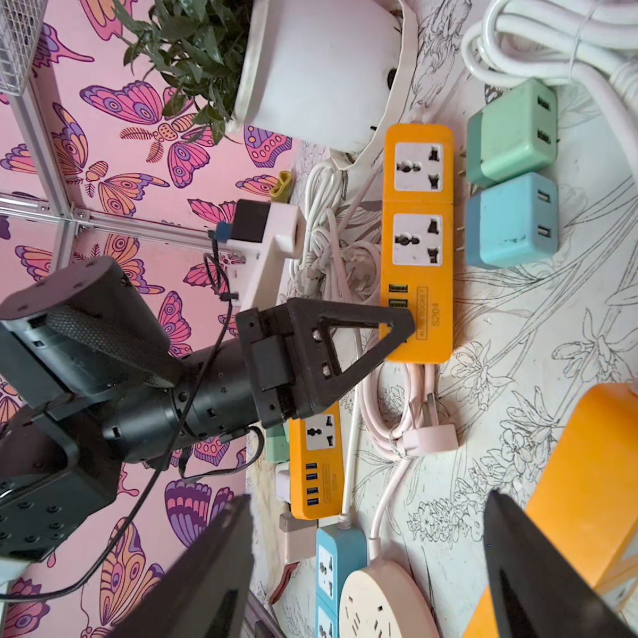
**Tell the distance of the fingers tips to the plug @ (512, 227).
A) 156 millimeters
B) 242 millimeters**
A)

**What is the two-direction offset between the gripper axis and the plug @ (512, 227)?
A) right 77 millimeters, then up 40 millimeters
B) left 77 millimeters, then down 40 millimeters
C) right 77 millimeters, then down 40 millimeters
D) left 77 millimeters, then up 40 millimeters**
A)

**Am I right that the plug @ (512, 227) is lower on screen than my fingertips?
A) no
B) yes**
A)

